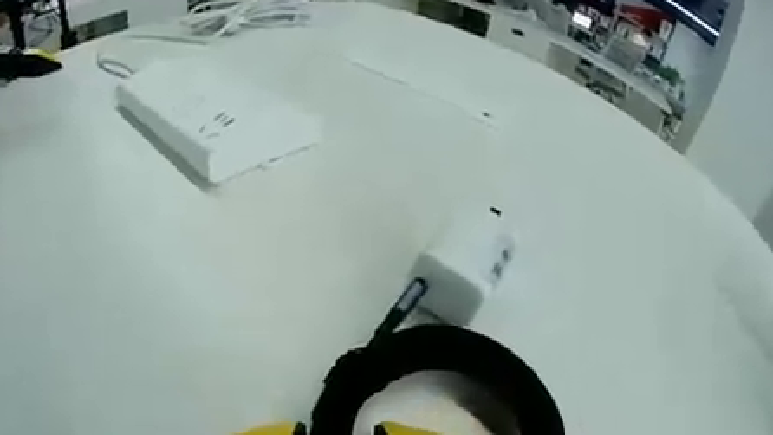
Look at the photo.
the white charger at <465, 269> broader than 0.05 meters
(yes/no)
no
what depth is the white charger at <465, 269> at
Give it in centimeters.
About 14.4 centimeters.
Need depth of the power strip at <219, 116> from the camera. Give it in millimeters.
Estimated at 225 millimeters.
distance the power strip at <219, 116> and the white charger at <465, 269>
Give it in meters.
Best guess: 0.188 meters.
